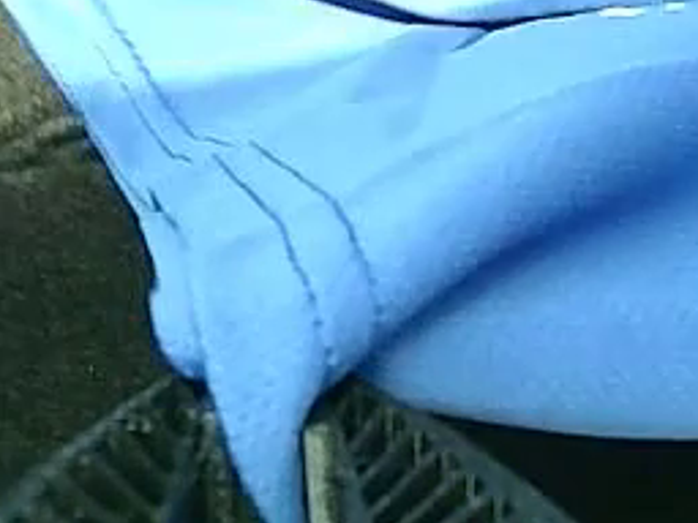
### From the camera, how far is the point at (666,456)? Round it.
27 centimeters or so.

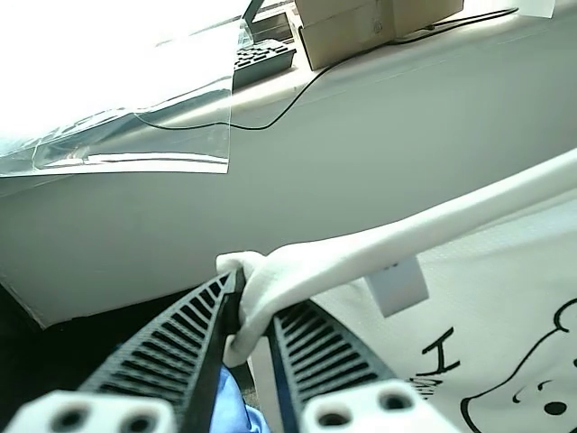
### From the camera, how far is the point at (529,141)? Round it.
51 centimeters or so.

